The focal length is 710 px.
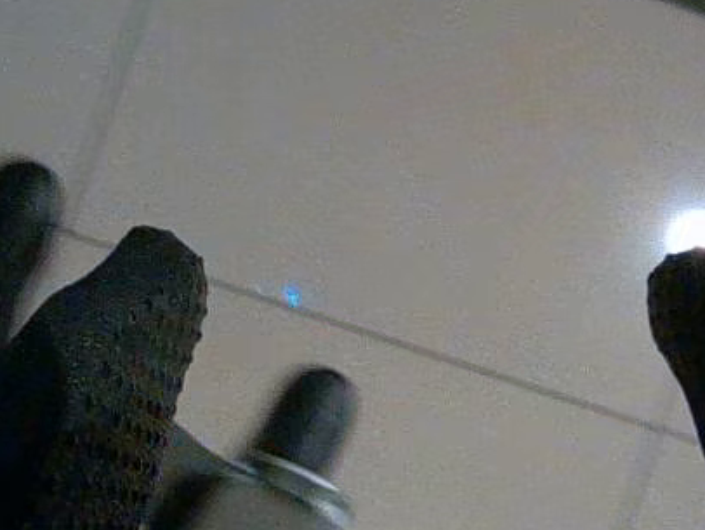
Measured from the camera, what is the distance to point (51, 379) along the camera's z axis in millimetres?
65

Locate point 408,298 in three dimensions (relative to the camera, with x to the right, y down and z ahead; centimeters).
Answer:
(4.9, 2.8, 60.6)

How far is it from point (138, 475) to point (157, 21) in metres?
0.587

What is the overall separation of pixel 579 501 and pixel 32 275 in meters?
0.505

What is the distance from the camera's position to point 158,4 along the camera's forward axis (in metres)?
0.598

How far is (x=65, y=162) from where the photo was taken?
60.0 centimetres

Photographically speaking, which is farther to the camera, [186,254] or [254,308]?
[254,308]

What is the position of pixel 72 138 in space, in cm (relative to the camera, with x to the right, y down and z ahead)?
(-24.0, -10.9, 60.2)

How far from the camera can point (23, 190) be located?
1.909ft

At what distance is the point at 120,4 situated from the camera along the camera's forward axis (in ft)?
1.963

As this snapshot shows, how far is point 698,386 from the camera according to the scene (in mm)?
89

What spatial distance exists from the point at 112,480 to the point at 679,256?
76 mm

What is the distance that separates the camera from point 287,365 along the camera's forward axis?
61.3 centimetres

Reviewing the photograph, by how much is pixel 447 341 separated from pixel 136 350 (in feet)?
1.789

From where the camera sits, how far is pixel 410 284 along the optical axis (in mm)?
606

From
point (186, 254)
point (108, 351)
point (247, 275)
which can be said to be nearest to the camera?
point (108, 351)

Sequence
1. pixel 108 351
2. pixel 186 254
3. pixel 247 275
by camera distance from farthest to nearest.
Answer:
pixel 247 275, pixel 186 254, pixel 108 351

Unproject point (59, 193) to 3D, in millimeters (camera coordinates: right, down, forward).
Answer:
(-247, -61, 599)

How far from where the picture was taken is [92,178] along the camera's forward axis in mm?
601

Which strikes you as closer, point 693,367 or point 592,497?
point 693,367

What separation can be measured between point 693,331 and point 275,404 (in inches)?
21.63

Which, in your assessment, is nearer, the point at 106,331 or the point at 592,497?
the point at 106,331

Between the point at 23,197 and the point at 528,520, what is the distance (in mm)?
508
